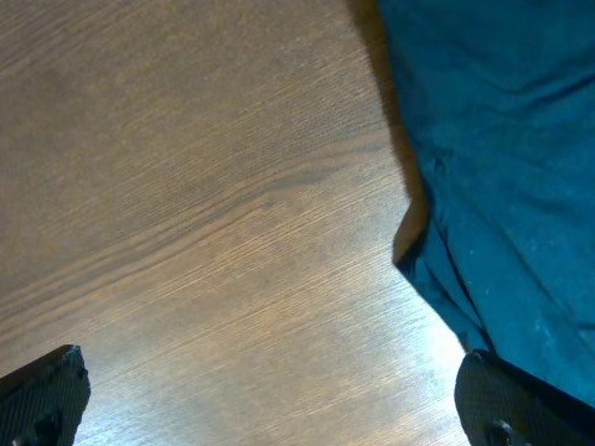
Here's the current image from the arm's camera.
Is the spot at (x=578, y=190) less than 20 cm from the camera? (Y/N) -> N
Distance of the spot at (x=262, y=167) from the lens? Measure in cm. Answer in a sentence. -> The z-distance from the camera to the spot at (x=262, y=167) is 31.1 cm.
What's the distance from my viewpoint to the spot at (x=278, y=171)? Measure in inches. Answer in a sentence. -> From the lens, the spot at (x=278, y=171) is about 12.3 in away.
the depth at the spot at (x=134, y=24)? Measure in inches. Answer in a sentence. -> From where the picture was taken, the spot at (x=134, y=24) is about 11.3 in away.
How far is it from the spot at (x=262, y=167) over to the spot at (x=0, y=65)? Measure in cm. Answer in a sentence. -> The vector from the spot at (x=262, y=167) to the spot at (x=0, y=65) has a length of 21.2 cm.
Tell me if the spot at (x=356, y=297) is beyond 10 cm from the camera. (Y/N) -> Y
